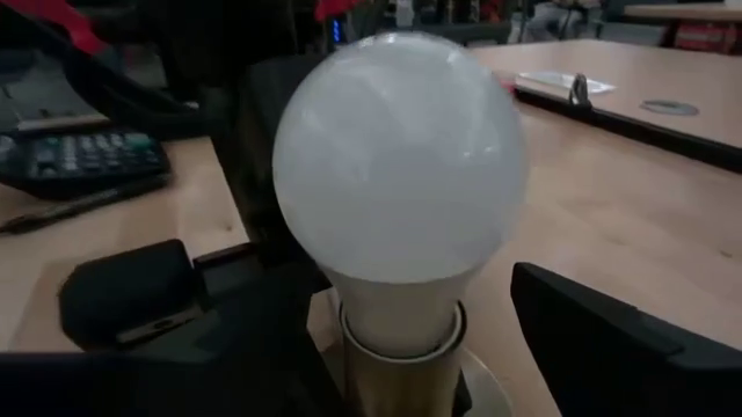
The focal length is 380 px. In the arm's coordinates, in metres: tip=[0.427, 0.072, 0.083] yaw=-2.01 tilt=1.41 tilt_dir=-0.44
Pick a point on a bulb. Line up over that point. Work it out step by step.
Bulb: at (393, 162)
Spot straight below the gripper: (409, 273)
Gap right in the image ≈ -0.004 m
Gap up in the image ≈ -0.016 m, after correcting for the viewing angle (in raw pixels, the point is above the landing spot)
Image right, in the arm's axes = (cos(yaw), sin(yaw)) = (cos(-2.01), sin(-2.01)) = (-0.425, -0.905)
Image up, in the arm's axes = (-sin(yaw), cos(yaw)) = (0.905, -0.425)
Move = gap right × image right + gap up × image up = -0.004 × (-0.425, -0.905) + (-0.016) × (0.905, -0.425) = (-0.013, 0.010) m
Target = tip + move = (0.427, 0.072) + (-0.013, 0.010) = (0.414, 0.082) m
Length of the move = √((-0.013)² + 0.010²) = 0.016 m
Lined up before the move (within 0.02 m)? 0.016 < 0.02, so yes
